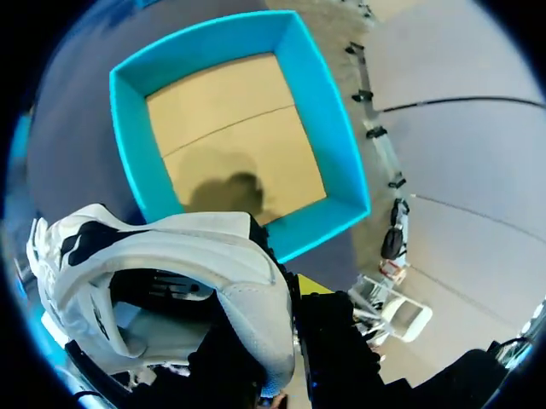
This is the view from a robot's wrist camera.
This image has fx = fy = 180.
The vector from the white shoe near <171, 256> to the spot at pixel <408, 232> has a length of 204 cm.
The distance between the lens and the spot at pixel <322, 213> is 32 cm.
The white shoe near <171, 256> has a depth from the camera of 8 cm.
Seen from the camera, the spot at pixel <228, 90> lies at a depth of 28 cm.
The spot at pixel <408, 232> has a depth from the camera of 158 cm.
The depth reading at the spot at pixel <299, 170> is 36 cm.
